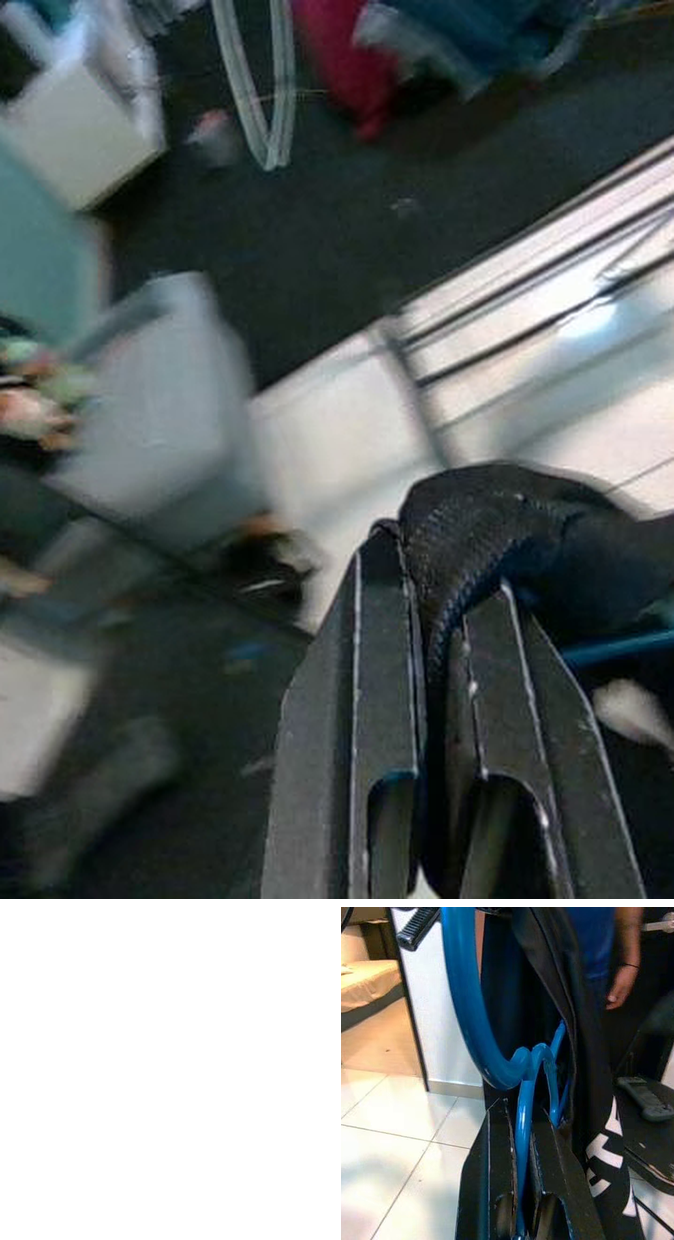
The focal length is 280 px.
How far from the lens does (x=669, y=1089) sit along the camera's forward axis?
3.072ft

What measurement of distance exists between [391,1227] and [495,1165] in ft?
3.180

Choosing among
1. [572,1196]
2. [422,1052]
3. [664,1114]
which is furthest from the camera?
[422,1052]

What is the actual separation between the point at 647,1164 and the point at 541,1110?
29.07 inches

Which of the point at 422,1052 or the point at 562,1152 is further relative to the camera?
the point at 422,1052

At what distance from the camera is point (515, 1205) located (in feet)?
0.214

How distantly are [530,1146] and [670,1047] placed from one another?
120.4cm

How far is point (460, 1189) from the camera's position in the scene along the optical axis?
0.066 metres

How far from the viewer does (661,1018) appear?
89.1 centimetres

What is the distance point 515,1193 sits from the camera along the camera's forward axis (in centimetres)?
6.5

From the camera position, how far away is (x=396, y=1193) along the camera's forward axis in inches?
36.32

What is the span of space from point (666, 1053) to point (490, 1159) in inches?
48.29

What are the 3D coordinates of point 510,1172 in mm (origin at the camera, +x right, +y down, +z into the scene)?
(0, 24, 68)

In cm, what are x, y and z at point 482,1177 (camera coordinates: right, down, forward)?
(-0.6, 2.5, 6.7)

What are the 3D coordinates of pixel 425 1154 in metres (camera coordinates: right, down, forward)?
(-0.325, 0.315, 1.079)

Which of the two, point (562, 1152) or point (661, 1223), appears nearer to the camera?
point (562, 1152)

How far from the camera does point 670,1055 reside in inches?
44.86

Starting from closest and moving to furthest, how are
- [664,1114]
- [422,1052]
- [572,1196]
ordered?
1. [572,1196]
2. [664,1114]
3. [422,1052]

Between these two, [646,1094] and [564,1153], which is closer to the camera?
[564,1153]

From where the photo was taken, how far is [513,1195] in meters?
0.065

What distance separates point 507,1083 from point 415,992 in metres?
1.222

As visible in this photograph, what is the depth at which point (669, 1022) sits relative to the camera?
0.870m

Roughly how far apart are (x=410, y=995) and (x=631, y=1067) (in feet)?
3.053
